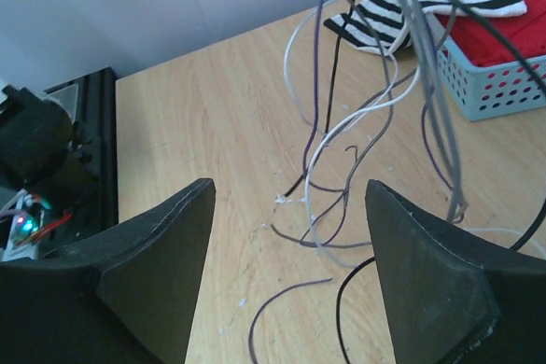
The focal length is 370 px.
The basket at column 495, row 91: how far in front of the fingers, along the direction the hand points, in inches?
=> Roughly 8.4 in.
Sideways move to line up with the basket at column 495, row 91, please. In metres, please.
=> Right by 0.214 m.
